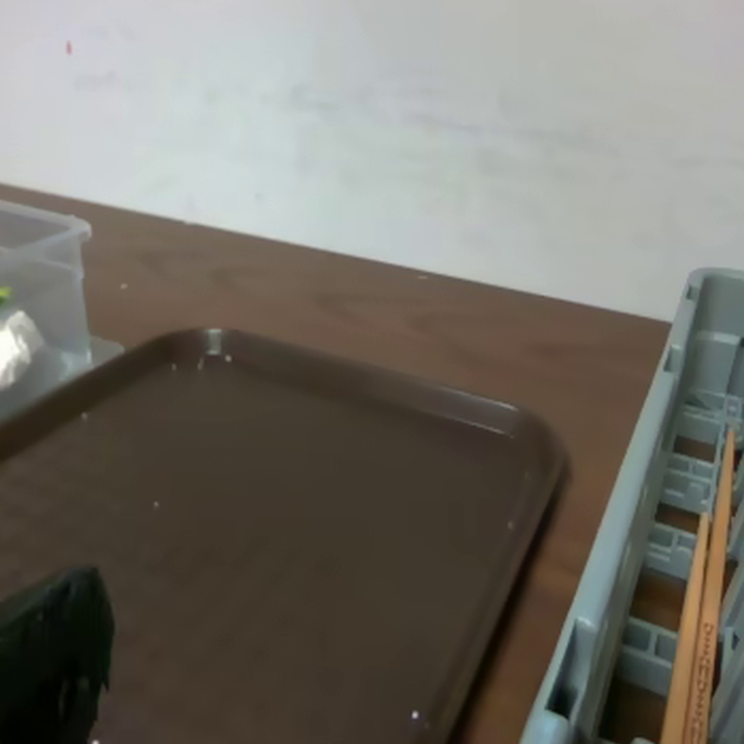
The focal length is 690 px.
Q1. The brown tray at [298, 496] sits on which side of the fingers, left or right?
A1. left

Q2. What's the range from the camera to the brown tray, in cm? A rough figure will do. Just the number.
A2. 37

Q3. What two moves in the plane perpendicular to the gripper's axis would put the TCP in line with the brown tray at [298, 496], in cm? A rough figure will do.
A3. 8 left; 14 down

